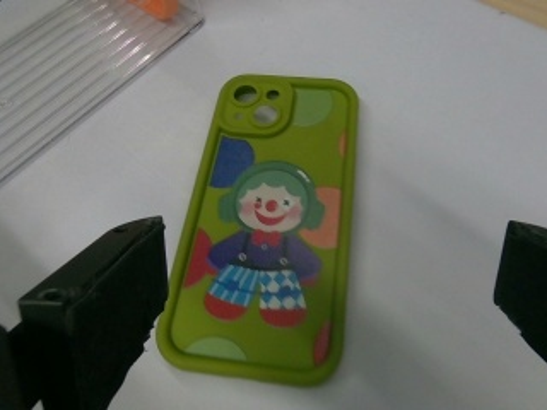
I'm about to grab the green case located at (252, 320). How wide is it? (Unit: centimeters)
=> Around 7.4 cm, I'd say.
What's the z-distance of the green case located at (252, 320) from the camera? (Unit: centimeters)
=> Looks like 15.1 cm.
